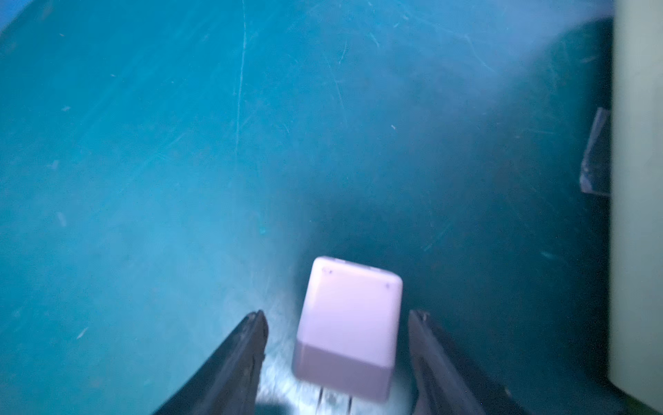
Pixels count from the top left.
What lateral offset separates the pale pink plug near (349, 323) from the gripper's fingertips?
Right: 0.3 cm.
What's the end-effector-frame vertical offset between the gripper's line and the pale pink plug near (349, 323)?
Up: 0.9 cm.
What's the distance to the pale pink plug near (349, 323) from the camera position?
8.9 cm.
